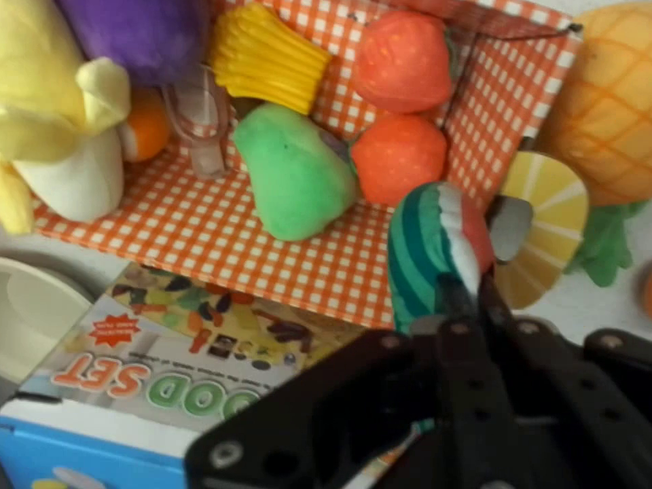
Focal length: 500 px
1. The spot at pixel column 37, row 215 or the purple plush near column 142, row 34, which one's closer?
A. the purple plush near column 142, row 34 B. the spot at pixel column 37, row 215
A.
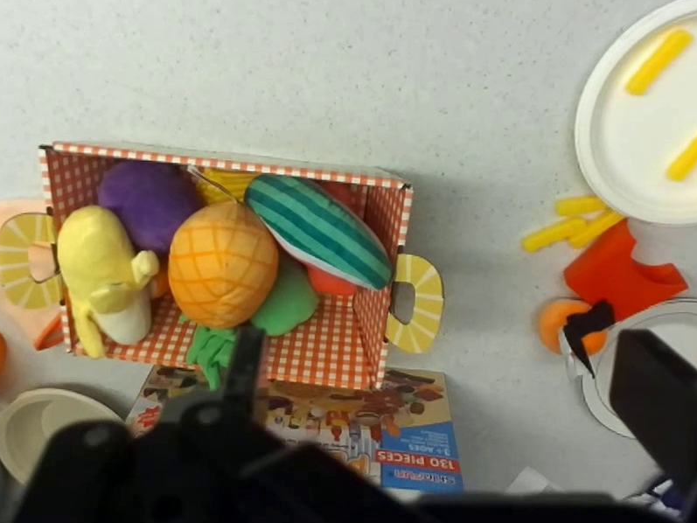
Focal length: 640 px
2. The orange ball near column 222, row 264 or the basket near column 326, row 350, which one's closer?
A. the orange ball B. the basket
A.
